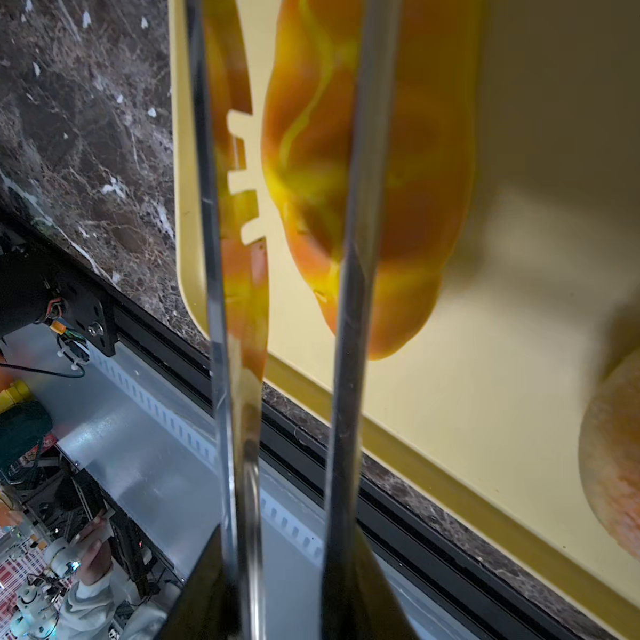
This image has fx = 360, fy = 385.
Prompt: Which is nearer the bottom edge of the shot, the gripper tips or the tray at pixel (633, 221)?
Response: the gripper tips

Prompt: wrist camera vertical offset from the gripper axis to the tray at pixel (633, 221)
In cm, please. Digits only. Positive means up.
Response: 7.0

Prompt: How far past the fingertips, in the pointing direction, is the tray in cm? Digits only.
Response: 3.1

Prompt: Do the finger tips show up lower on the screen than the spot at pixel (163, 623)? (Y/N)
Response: N

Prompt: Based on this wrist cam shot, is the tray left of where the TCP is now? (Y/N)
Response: N

